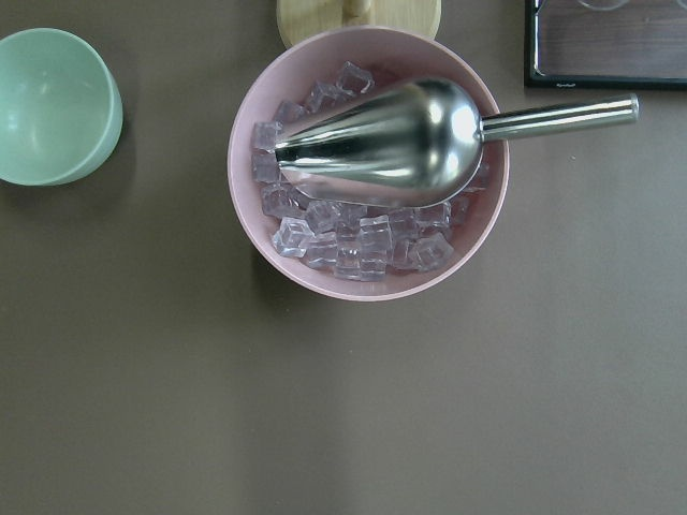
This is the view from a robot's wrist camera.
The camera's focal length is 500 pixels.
**What depth does the camera see point (395, 199) at? [cm]**
35.6

**Depth estimate for point (559, 19), please. [cm]**
44.2

**Which is nearer to the camera, would you say: point (344, 475) or point (337, 109)?**
point (337, 109)

**Tell me how far into the scene point (521, 256) sits, measured from the camera. [cm]**
43.1

